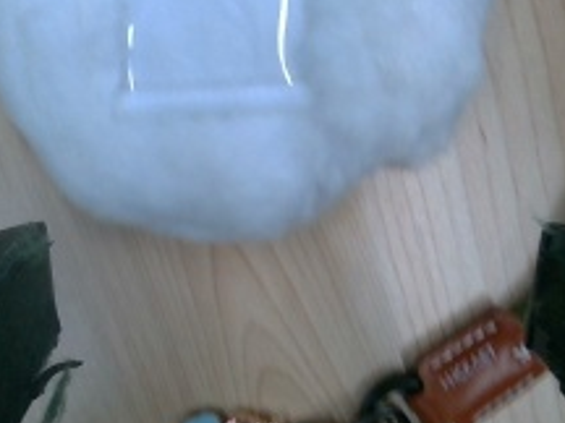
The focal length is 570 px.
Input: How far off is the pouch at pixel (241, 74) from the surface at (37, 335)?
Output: 0.084 metres
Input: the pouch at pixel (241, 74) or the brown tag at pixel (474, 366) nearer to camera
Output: the pouch
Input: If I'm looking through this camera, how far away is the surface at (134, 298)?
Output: 0.167 metres
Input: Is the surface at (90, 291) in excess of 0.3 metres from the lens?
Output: no
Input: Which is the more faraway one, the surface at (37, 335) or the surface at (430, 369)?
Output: the surface at (430, 369)
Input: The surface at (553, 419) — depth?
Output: 0.182 metres
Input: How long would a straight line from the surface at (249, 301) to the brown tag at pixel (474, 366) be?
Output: 0.067 metres
